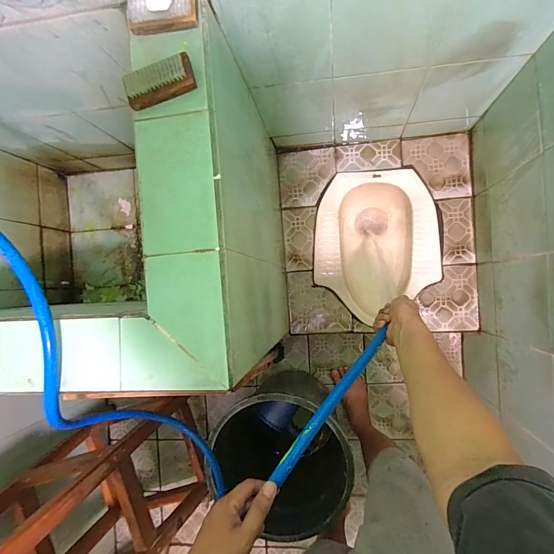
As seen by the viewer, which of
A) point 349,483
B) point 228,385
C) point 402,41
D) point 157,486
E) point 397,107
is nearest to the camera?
point 228,385

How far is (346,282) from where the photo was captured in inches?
42.12

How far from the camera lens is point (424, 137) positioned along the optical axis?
1.021 metres

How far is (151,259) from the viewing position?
501mm

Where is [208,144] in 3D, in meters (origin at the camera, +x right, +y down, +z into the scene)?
(-0.098, -0.192, 0.494)

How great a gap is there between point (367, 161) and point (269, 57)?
50.9cm

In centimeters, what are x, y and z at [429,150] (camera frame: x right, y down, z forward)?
(47.9, -39.8, 102.2)

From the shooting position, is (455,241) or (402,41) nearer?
(402,41)

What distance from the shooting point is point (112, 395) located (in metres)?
0.734

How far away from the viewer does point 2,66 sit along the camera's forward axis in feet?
2.231

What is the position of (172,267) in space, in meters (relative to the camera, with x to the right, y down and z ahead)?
(-0.150, -0.014, 0.496)

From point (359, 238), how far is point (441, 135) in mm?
401

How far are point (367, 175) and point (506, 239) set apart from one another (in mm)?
444

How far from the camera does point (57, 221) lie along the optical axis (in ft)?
4.020

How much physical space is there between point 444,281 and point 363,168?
0.439 meters

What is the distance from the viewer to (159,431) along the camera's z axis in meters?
1.360

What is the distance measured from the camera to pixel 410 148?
3.380 ft

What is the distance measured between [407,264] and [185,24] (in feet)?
2.738

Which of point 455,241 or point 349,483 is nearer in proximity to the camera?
point 349,483

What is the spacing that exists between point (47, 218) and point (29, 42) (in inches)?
27.43

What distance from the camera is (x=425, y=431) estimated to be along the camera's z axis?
37.5cm

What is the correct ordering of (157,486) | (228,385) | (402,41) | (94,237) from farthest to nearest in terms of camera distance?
(157,486) → (94,237) → (402,41) → (228,385)
